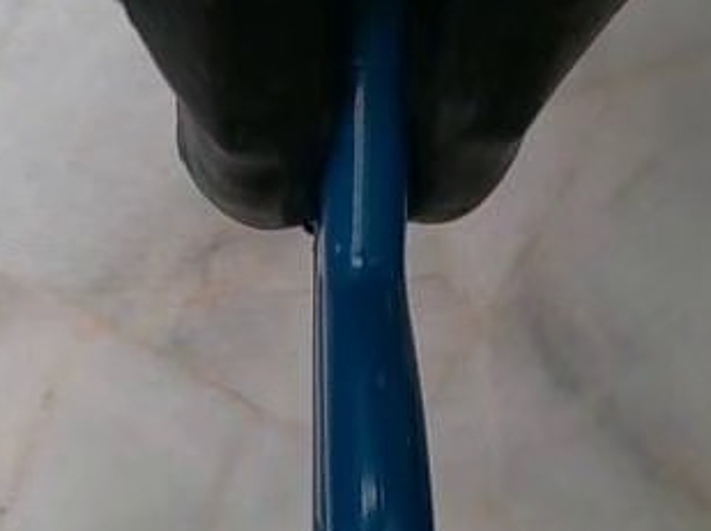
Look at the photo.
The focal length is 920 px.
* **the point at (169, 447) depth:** 66.6 centimetres
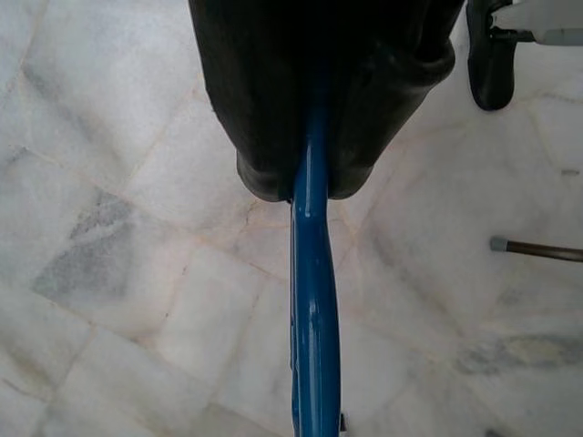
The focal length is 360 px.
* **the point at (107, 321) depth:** 70.7 centimetres
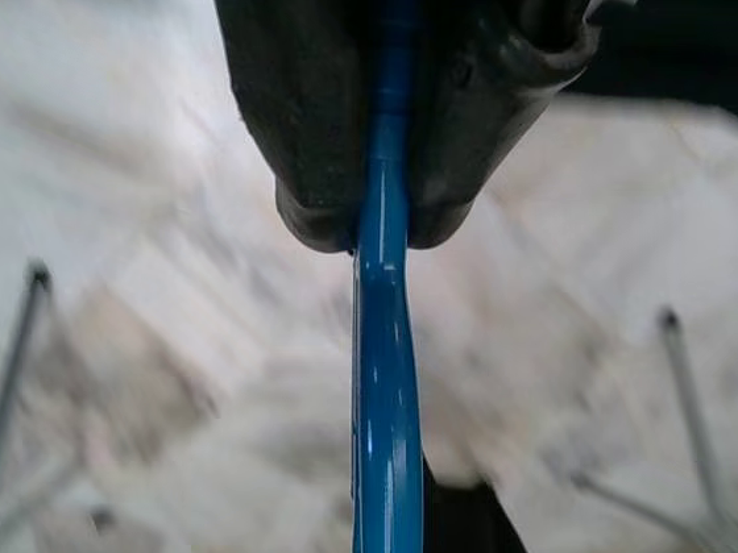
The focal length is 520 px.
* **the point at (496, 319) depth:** 92.1 centimetres
